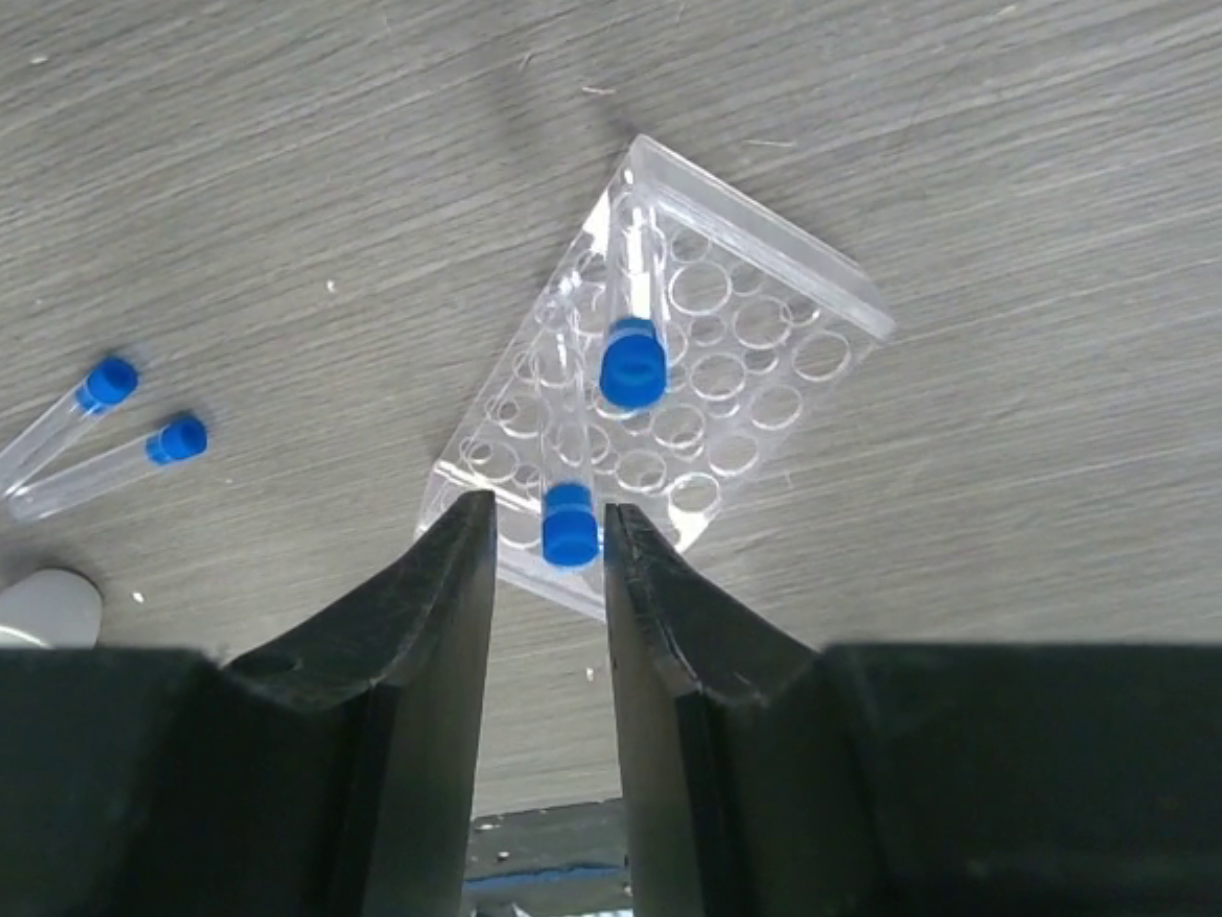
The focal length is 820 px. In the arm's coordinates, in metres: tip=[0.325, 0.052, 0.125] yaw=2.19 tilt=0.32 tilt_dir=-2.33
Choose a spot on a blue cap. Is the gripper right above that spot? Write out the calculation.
Blue cap: at (633, 368)
Going straight down, the gripper lands at: (574, 288)
Gap right in the picture ≈ 0.016 m
Gap up in the picture ≈ 0.021 m (measured parallel to the ground, though from here the point appears below the landing spot)
Picture right, in the arm's axes = (cos(yaw), sin(yaw)) = (cos(2.19), sin(2.19)) = (-0.580, 0.814)
Picture up, in the arm's axes = (-sin(yaw), cos(yaw)) = (-0.814, -0.580)
Move = gap right × picture right + gap up × picture up = 0.016 × (-0.580, 0.814) + 0.021 × (-0.814, -0.580) = (-0.026, 0.001) m
New position = tip + move = (0.325, 0.052) + (-0.026, 0.001) = (0.299, 0.053) m
Distance to move = √((-0.026)² + 0.001²) = 0.026 m
Lined up (within 0.02 m)? 0.026 ≥ 0.02, so no
